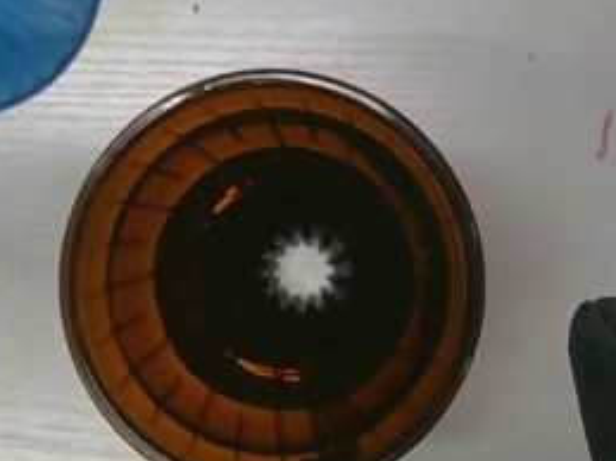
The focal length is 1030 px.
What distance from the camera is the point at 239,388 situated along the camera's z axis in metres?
0.29

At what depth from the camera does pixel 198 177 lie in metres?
0.29

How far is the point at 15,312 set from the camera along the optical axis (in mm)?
346

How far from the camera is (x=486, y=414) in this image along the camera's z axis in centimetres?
33.2

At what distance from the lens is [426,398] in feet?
0.83

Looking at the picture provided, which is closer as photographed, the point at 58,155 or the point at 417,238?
the point at 417,238

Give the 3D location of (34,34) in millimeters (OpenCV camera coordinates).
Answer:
(-89, -64, 328)

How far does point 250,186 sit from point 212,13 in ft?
0.21

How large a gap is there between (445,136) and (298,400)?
0.327 feet

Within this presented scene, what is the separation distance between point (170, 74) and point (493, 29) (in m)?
0.11

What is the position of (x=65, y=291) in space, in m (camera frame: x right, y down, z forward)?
(-0.061, 0.015, 0.259)

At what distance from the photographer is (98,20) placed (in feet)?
1.13

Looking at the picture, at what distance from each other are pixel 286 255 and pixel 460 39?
0.296 feet

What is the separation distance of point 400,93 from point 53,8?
11.7cm

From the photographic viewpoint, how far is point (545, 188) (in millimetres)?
330

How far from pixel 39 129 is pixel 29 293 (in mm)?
56

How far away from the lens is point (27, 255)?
0.35 metres

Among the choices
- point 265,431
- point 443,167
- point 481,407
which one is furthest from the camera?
point 481,407

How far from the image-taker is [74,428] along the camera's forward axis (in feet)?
1.13

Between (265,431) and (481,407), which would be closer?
(265,431)

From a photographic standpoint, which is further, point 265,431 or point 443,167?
point 265,431

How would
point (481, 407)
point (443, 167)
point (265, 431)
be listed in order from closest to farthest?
point (443, 167), point (265, 431), point (481, 407)

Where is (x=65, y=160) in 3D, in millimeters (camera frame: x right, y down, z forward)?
(-82, -24, 345)
